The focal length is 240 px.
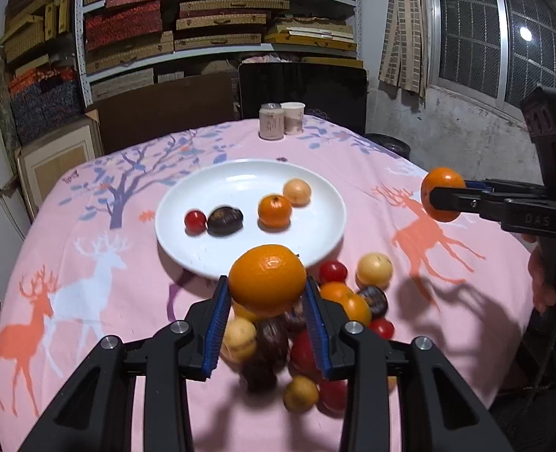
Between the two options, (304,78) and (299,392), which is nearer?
(299,392)

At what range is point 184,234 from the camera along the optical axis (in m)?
0.298

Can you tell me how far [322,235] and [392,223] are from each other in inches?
4.53

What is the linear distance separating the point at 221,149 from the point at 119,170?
25.9 cm

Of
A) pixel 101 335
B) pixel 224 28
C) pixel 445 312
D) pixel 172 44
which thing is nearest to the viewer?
pixel 101 335

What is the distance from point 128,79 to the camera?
96.8 cm

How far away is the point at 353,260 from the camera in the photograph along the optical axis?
0.282 metres

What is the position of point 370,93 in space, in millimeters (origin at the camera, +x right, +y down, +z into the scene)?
(761, -1056, 1597)

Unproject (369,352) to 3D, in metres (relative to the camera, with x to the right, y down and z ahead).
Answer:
(0.028, 0.039, 0.062)

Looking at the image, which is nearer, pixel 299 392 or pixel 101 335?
pixel 299 392

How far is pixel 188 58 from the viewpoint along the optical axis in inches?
43.25

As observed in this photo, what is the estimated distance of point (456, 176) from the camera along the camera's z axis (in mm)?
156

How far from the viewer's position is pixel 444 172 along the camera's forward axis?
16.1 cm

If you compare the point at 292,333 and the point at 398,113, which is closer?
the point at 292,333

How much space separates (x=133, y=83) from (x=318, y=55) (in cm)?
125.9

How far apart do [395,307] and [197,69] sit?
153.8 centimetres

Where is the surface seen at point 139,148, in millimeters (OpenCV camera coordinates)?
(-393, -221, 570)

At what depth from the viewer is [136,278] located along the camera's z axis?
247mm

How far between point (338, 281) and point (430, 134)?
62.27 inches

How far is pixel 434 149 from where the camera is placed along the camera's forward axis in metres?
1.297

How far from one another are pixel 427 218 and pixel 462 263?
109 millimetres

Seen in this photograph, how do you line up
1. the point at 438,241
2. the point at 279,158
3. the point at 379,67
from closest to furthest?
the point at 438,241 < the point at 279,158 < the point at 379,67

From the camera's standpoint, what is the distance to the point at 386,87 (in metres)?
1.440
